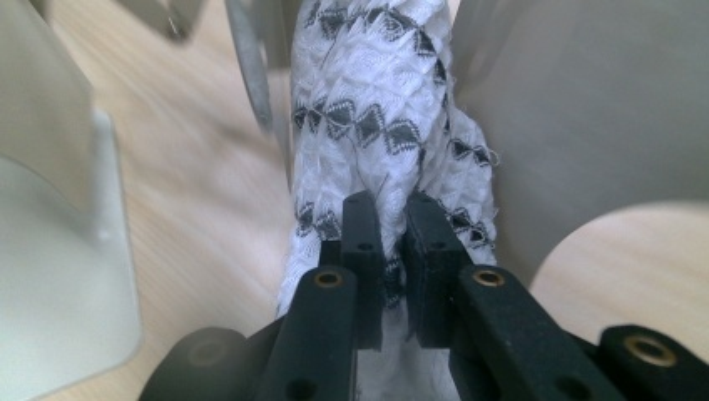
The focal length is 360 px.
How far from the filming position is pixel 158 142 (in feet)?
0.640

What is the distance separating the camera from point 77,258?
162 mm

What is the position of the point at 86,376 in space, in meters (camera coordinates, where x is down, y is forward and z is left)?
(0.069, 0.140, 0.104)

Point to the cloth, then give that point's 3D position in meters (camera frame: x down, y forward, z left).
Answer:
(377, 101), at (-0.029, 0.108, -0.007)

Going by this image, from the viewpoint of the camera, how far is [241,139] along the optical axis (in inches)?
7.86

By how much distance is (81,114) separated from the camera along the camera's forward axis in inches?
6.43

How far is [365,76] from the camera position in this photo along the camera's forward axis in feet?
0.368

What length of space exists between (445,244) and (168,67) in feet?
0.708

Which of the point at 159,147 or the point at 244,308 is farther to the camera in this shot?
the point at 159,147

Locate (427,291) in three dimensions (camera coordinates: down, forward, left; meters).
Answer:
(0.020, 0.079, -0.016)

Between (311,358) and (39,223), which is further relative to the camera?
(39,223)

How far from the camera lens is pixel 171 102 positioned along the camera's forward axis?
20.9cm

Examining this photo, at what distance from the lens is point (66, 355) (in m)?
0.143

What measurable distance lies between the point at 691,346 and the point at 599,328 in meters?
0.040

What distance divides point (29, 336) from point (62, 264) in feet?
0.099

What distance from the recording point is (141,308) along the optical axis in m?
0.153

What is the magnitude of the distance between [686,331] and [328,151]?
0.181 m

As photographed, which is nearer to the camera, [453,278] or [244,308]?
[453,278]
